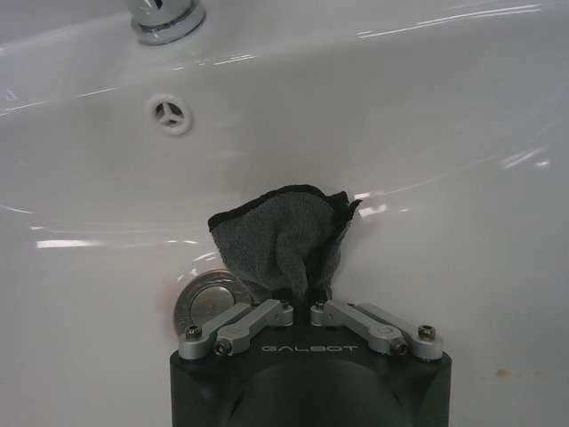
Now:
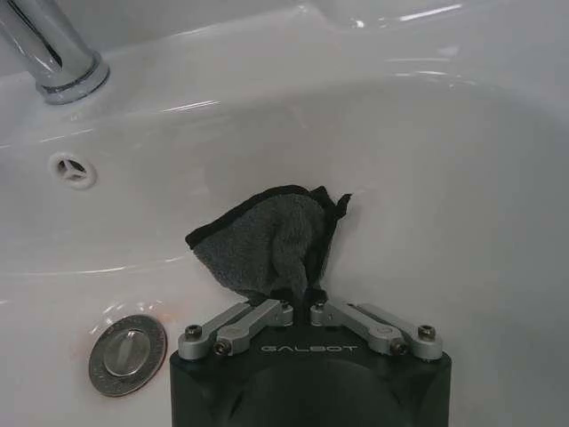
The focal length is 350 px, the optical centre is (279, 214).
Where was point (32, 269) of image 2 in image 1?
[115, 219]
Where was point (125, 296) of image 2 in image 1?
[207, 249]
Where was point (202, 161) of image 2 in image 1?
[305, 108]
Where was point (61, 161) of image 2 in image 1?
[160, 104]
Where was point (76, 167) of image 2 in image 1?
[174, 111]
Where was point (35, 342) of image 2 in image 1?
[119, 289]
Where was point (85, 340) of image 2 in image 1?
[169, 290]
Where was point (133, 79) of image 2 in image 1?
[234, 19]
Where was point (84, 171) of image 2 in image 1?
[181, 115]
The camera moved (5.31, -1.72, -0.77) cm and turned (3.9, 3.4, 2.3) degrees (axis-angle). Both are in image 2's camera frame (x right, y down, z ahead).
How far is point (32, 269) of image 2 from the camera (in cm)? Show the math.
Same point in image 1: (115, 219)
Lens distortion: small
Corrected for the turn = (115, 219) rotated by (-3.9, -3.4, -2.3) degrees = (89, 251)
Parallax in x = 89 − 32 = 57 px
Pixels from centre = 89 − 279 = -190 px
Depth = (focal length × move right − pixels from centre × move ahead) ÷ parallax = (350 × 5.31 − (-190) × (-0.77)) ÷ 57 = (1858.5 − 146.3) ÷ 57 = 1712.2 ÷ 57 = 30.0 cm
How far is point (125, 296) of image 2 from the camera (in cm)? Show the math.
Same point in image 1: (207, 249)
Lens distortion: small
Corrected for the turn = (207, 249) rotated by (-3.9, -3.4, -2.3) degrees = (186, 277)
Parallax in x = 186 − 125 = 61 px
Pixels from centre = 186 − 279 = -93 px
Depth = (focal length × move right − pixels from centre × move ahead) ÷ parallax = (350 × 5.31 − (-93) × (-0.77)) ÷ 61 = (1858.5 − 71.61) ÷ 61 = 1786.89 ÷ 61 = 29.3 cm
